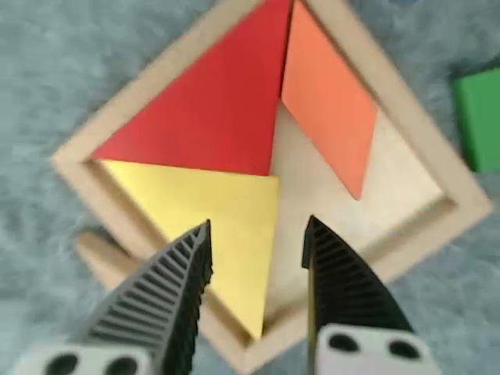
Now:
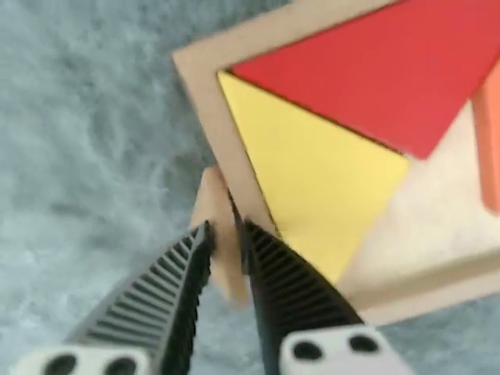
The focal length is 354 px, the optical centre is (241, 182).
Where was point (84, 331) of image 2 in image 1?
on the gripper
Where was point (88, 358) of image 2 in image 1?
on the gripper
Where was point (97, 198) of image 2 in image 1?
[25, 279]
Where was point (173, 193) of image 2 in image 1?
[80, 261]
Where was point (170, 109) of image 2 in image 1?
[58, 195]
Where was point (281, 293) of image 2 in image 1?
on the gripper
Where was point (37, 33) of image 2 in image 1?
out of view
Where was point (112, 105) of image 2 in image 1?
[17, 203]
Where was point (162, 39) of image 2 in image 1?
[36, 147]
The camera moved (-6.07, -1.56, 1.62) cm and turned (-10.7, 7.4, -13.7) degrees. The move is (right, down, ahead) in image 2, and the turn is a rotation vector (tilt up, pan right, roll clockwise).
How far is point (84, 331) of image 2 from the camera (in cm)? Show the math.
Match in image 1: it moves with the camera, so can't triangulate
Depth ≈ 7.8 cm
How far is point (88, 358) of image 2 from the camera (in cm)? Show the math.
Match in image 1: it moves with the camera, so can't triangulate
Depth ≈ 6.8 cm
